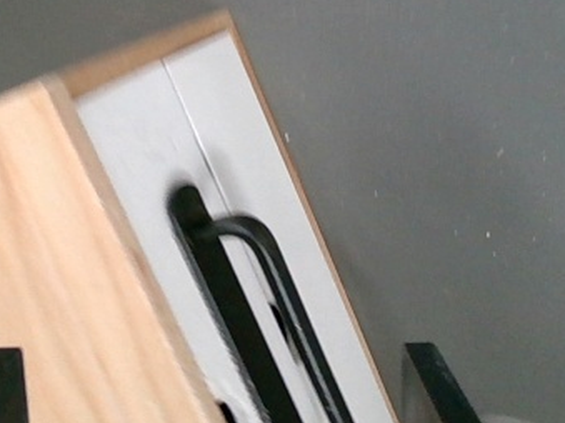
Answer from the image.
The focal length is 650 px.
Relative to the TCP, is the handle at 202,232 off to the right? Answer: no
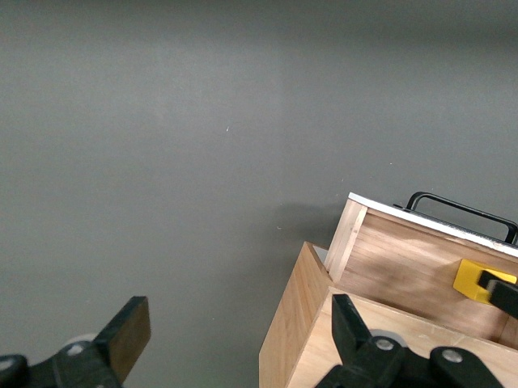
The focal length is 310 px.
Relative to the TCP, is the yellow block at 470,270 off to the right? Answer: yes
